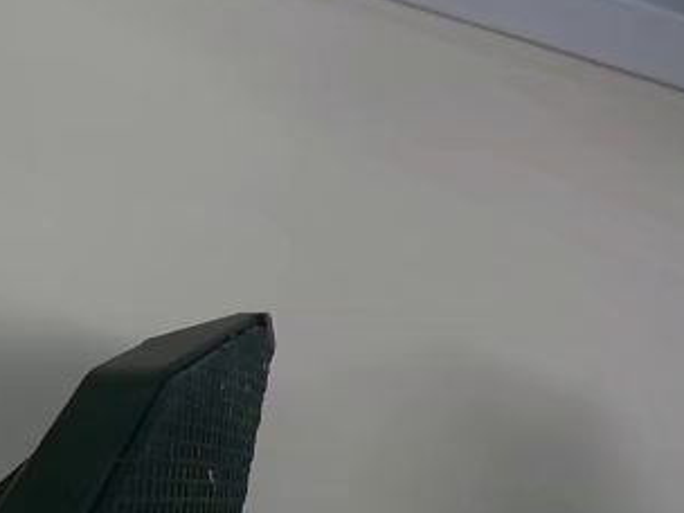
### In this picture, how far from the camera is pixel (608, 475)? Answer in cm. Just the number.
13.8

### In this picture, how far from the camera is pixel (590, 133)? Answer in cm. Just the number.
20.7

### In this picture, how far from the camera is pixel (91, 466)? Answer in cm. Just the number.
6.8

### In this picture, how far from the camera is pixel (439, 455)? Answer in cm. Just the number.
13.4

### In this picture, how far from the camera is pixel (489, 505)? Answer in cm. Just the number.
13.1

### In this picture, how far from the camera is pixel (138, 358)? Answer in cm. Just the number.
8.5

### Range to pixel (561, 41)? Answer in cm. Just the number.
22.4

